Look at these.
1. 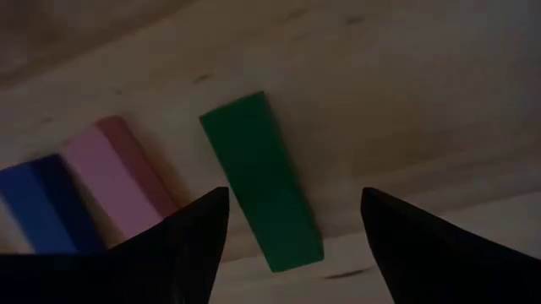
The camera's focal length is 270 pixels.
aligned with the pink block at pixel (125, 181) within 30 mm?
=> No.
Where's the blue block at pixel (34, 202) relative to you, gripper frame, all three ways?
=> Left 123 mm, down 10 mm and forward 16 mm.
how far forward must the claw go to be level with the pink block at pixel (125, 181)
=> 16 mm.
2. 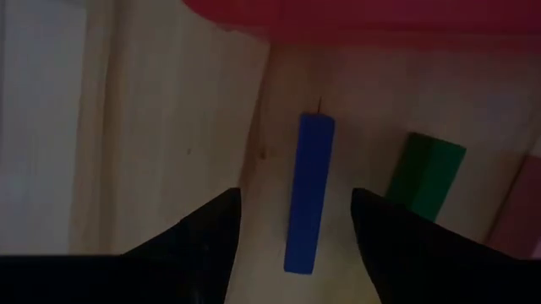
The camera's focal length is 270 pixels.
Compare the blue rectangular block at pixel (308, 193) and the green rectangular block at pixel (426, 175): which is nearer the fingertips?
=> The blue rectangular block.
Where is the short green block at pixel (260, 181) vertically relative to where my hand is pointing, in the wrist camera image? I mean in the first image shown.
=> Up 7 mm.
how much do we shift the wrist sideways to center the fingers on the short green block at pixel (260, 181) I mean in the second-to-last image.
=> Left 15 mm.
